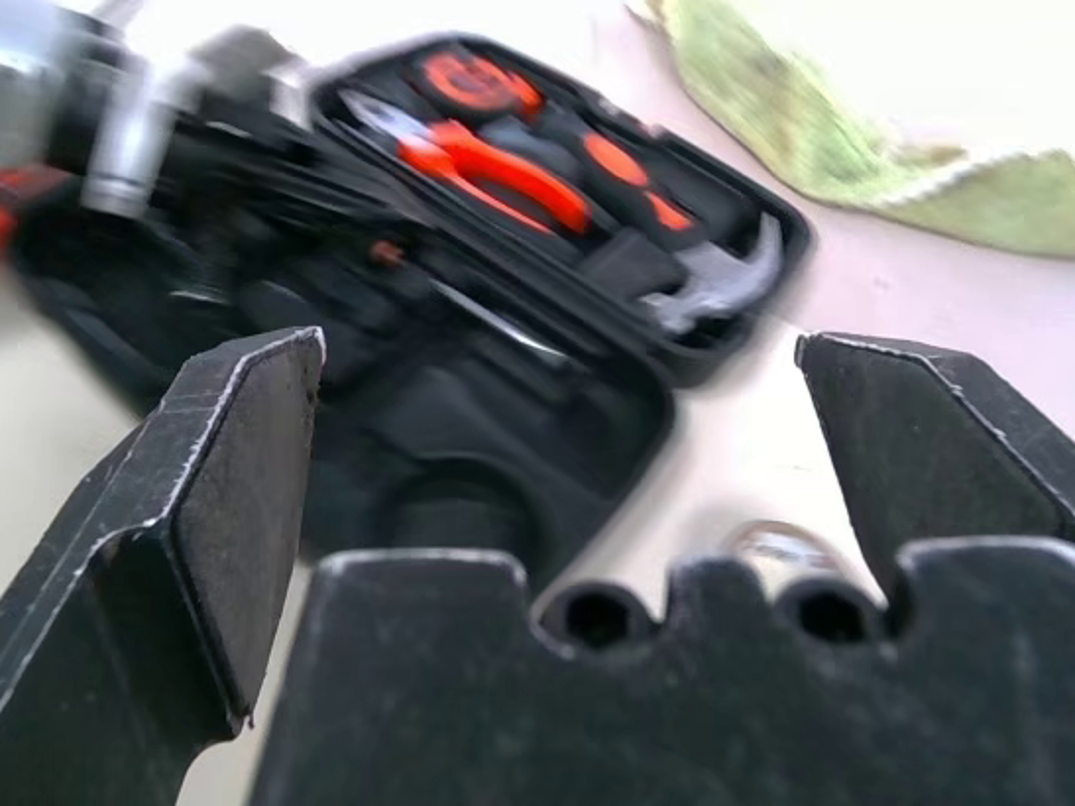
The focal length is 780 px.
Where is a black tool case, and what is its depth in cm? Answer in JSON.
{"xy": [462, 437], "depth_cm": 24.0}
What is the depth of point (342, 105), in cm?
34.6
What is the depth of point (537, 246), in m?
0.298
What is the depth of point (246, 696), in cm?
6.8
